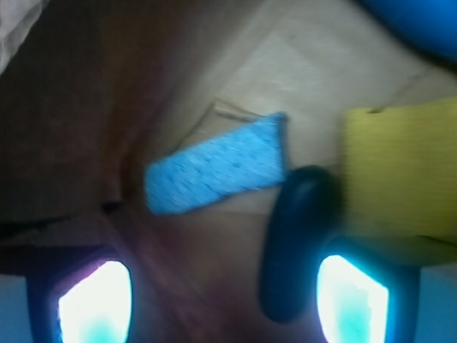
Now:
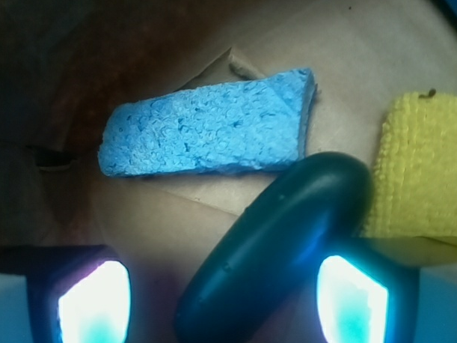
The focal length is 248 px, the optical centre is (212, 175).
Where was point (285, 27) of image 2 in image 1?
[248, 65]
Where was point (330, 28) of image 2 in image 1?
[283, 57]
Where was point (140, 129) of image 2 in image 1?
[173, 182]
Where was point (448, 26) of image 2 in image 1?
[377, 27]
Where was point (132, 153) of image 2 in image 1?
[173, 199]
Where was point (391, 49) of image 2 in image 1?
[333, 64]
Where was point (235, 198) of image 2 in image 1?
[249, 202]
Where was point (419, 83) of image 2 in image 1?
[358, 86]
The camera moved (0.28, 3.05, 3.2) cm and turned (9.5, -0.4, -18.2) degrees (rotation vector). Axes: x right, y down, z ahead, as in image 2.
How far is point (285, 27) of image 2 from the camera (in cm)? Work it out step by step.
Same point in image 1: (248, 65)
Lens distortion: too large to triangulate
Depth ≈ 8.8 cm
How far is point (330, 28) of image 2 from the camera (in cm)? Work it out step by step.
Same point in image 1: (283, 57)
Lens distortion: too large to triangulate
Depth ≈ 8.4 cm
